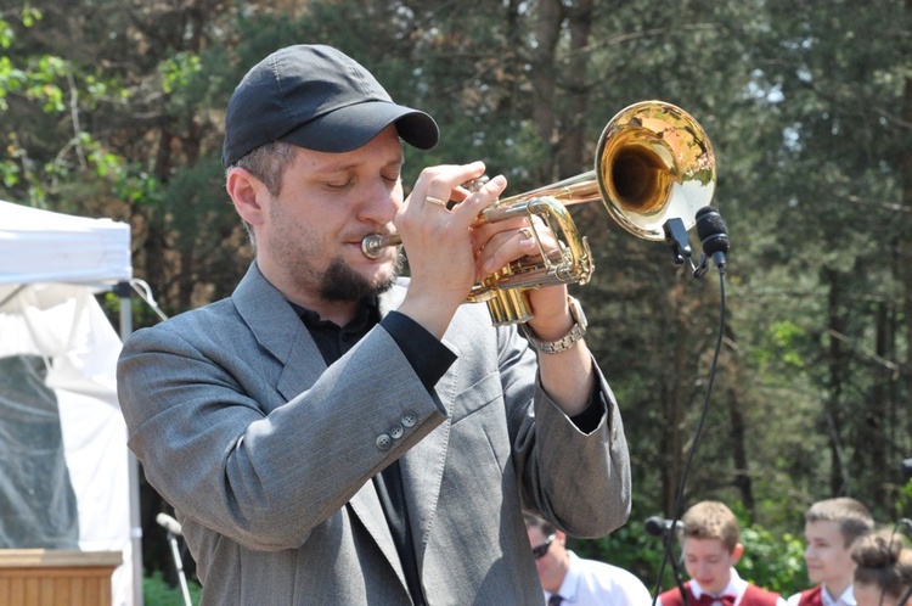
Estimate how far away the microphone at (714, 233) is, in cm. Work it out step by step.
Edge pixels: (703, 207), (723, 267)
Actual size parallel to the image plane ~ 12.3 cm
Size in the image = sqrt((723 - 703)**2 + (267 - 207)**2) = 63 px
Focal length ~ 2420 px
Depth = focal length * actual size / size in the image = 2420 * 12.3 / 63 = 472.5 cm
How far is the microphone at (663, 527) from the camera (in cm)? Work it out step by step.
Edge pixels: (644, 525), (683, 528)
Actual size parallel to the image plane ~ 14.9 cm
Size in the image = sqrt((683 - 644)**2 + (528 - 525)**2) = 39 px
Depth = focal length * actual size / size in the image = 2420 * 14.9 / 39 = 924.6 cm
